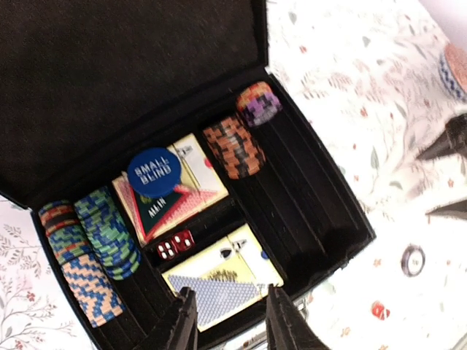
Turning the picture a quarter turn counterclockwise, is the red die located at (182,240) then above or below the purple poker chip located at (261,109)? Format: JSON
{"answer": "below"}
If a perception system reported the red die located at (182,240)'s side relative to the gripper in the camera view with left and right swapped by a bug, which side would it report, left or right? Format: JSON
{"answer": "right"}
